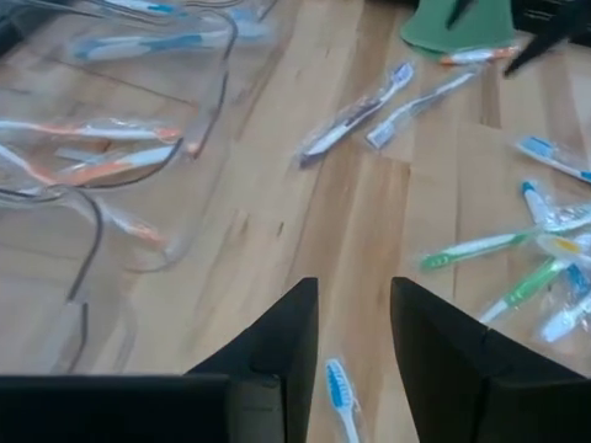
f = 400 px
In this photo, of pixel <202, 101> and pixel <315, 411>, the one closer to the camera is pixel <315, 411>.
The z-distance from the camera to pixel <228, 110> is thirty-eight centimetres.
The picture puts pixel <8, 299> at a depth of twenty-seven centimetres.
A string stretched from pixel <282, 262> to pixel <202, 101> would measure nineteen centimetres.
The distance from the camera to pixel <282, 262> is twenty-nine centimetres.
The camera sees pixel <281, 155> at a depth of thirty-five centimetres.
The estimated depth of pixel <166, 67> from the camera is forty-one centimetres.
